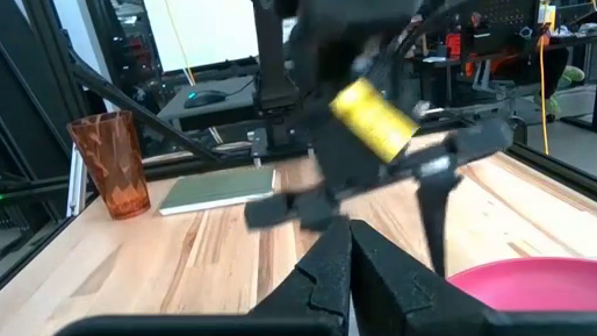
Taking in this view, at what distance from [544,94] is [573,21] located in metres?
0.629

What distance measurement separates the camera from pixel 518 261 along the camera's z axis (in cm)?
29.4

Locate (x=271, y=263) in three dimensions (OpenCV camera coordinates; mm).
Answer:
(-30, 108, 427)

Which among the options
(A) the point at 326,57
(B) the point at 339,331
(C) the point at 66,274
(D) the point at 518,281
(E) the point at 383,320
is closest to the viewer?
(B) the point at 339,331

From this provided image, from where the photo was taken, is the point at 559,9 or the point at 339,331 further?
the point at 559,9

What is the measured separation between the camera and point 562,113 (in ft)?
11.306

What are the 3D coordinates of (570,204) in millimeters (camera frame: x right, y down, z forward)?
(330, 44, 437)

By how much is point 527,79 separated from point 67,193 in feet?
12.304

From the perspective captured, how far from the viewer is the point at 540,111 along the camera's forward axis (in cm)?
337.2

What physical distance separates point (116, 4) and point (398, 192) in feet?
12.063

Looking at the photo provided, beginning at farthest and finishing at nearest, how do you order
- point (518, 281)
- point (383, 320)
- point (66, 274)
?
point (66, 274), point (518, 281), point (383, 320)

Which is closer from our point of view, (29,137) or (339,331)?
(339,331)

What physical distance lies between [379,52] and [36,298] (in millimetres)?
464

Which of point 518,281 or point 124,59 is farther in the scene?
point 124,59

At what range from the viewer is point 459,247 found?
397mm

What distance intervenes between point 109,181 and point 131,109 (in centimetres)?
19.8

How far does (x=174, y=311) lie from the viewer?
37.6 centimetres

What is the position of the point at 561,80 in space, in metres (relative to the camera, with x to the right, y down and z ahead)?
(2.534, -0.839, 3.494)

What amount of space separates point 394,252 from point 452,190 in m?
0.189

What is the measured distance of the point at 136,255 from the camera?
494 mm

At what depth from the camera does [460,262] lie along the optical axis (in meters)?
0.374

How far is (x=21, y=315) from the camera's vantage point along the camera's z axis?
0.410 metres

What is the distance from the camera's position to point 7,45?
2.611 m
